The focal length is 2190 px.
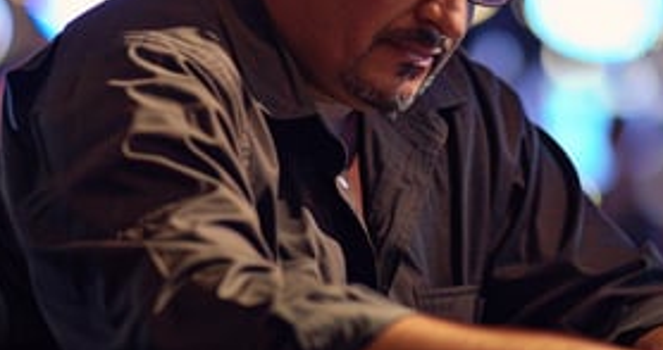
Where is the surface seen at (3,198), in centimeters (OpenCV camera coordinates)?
(-40, 3, 271)

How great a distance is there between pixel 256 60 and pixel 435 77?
15.9 inches

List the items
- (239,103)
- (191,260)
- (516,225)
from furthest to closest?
1. (516,225)
2. (239,103)
3. (191,260)

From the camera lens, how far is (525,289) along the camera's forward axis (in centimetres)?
317

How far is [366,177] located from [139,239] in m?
0.78

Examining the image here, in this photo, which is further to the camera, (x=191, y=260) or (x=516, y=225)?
(x=516, y=225)

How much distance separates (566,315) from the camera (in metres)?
3.12

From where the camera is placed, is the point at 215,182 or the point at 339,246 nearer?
the point at 215,182

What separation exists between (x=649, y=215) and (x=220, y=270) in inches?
346

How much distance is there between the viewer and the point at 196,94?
246 cm

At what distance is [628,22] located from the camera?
13428 millimetres

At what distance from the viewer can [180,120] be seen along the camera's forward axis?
2388 mm

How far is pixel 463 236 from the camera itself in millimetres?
3122

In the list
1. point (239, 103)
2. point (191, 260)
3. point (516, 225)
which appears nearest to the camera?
point (191, 260)

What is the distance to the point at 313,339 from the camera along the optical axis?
2101 mm

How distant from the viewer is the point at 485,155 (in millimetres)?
3184

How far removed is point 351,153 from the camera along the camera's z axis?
3.01 metres

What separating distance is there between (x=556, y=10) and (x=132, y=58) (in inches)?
440

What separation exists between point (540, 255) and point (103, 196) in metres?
1.00

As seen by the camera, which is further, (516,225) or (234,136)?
(516,225)

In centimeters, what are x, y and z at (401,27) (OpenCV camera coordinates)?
(9, -19, 283)

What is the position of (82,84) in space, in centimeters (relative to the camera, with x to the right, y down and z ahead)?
(-28, -10, 245)

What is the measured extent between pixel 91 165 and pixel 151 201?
10 centimetres
